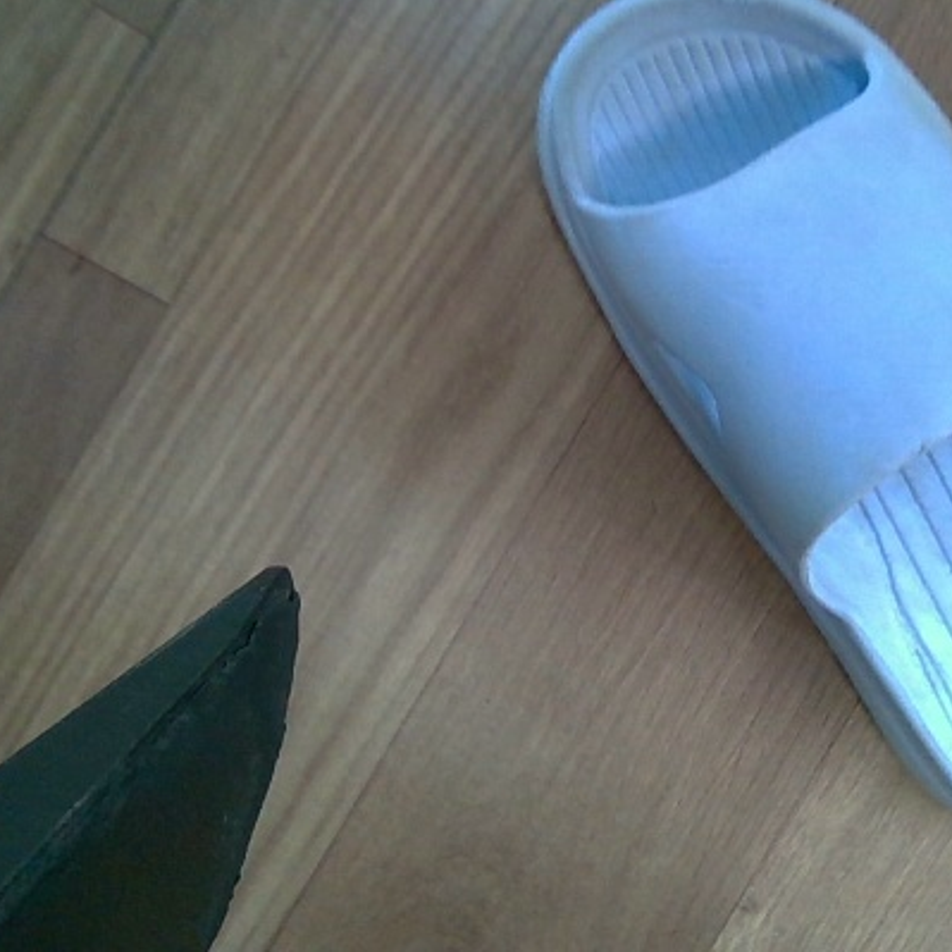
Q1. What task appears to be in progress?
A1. The gripper may be approaching the slipper to pick it up, although the task is not certain.

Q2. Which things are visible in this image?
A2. A light blue slipper, a wooden floor and a dark, pointed object are visible.

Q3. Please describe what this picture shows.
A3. The picture shows a light blue open-toed slide slipper on a wooden floor, with a dark, pointed object at the lower left that may be part of the gripper.

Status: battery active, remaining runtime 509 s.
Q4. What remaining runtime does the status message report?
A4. 509 s

Q5. Based on this wrist cam shot, is the slipper seen at (x=821, y=330) left of where the TCP is now? Return a boolean.
A5. false

Q6. Is the slipper seen at (x=821, y=330) beyond where the jaws end up after a 6 in advance along their pointing direction? Return a boolean.
A6. false

